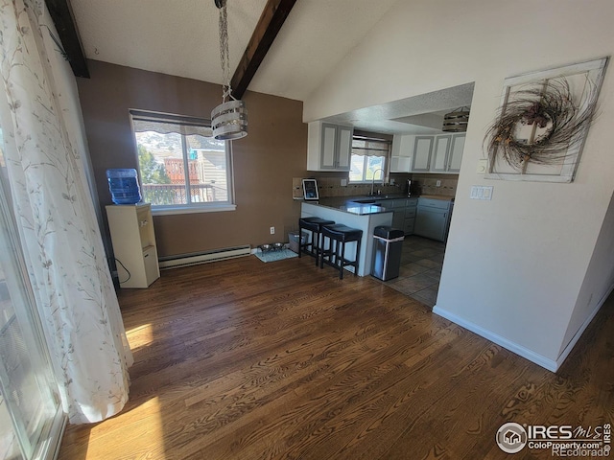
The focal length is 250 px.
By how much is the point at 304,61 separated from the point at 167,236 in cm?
290

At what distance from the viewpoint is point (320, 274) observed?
3.41 m

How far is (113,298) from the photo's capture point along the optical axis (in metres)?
1.59

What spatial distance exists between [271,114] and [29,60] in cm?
303

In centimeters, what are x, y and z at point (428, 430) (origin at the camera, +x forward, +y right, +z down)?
(142, 68, 113)

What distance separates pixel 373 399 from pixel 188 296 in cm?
211

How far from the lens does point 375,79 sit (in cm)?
277

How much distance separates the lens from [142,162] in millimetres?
3150

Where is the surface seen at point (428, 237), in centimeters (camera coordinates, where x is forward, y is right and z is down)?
(510, 245, 15)

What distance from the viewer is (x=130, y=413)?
1.48 meters

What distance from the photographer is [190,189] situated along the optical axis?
3.54m

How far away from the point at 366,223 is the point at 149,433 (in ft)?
8.99

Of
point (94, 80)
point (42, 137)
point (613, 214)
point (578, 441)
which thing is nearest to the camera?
point (42, 137)

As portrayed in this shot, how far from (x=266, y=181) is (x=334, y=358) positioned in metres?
2.85

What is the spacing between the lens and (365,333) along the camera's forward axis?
2.22 metres

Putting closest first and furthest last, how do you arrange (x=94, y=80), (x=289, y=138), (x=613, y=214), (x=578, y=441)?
(x=578, y=441) < (x=613, y=214) < (x=94, y=80) < (x=289, y=138)

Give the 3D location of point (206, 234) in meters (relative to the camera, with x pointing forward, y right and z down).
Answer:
(3.71, -1.47, 0.06)

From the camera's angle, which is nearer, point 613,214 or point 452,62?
point 613,214

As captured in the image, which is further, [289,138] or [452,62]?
[289,138]

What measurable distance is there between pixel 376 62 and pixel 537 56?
1.47 meters

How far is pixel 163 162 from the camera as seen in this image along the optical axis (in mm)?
3283

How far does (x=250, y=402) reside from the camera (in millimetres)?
1561

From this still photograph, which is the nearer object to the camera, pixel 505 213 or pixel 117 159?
pixel 505 213
